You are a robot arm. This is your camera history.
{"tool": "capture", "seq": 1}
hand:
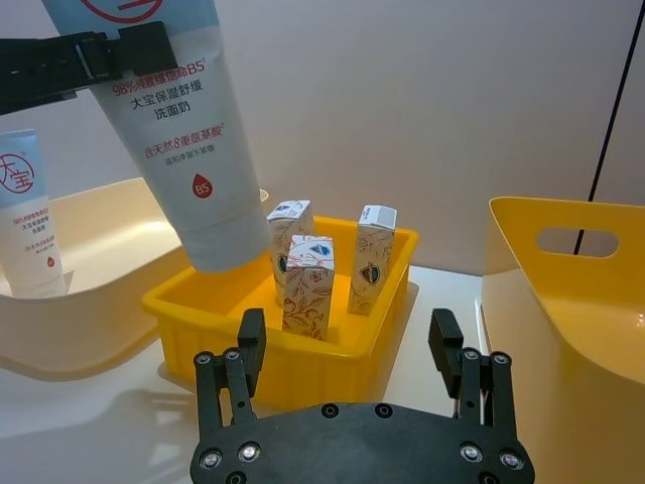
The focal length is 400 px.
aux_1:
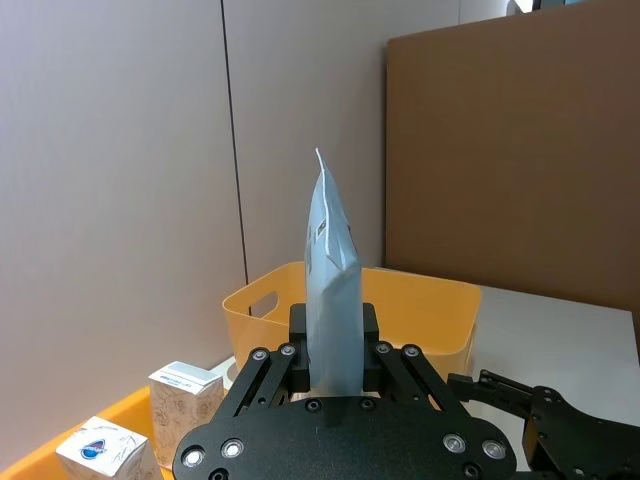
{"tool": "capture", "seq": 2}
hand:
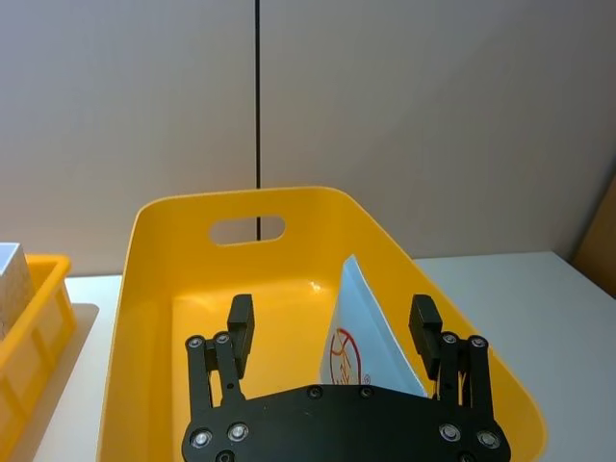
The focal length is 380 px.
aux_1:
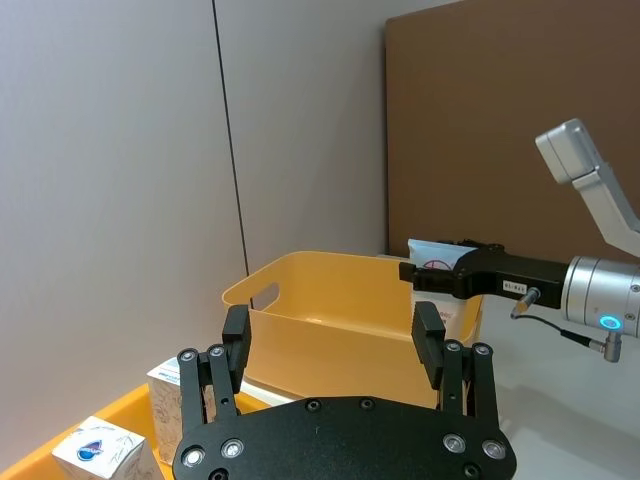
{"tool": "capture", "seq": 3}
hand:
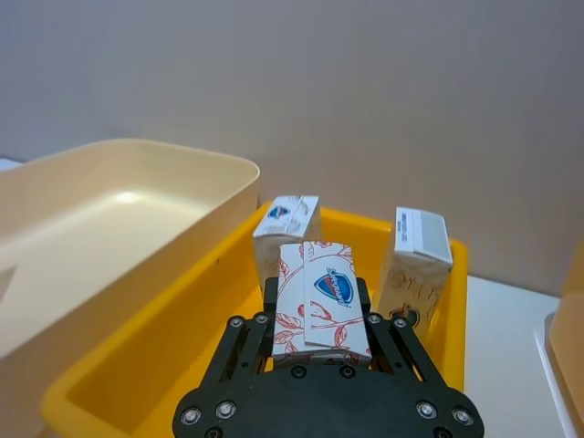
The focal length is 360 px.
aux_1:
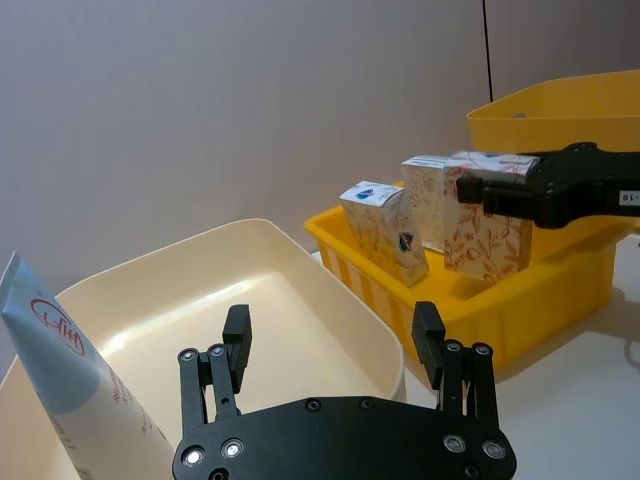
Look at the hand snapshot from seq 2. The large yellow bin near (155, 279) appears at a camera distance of 34 cm.
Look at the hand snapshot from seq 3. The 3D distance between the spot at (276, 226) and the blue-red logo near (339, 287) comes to 9 cm.
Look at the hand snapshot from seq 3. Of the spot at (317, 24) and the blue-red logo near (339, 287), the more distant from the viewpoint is the spot at (317, 24).
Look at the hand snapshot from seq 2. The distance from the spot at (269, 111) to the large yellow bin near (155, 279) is 19 cm.
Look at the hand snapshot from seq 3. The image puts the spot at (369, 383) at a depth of 11 cm.
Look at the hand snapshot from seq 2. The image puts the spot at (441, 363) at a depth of 14 cm.
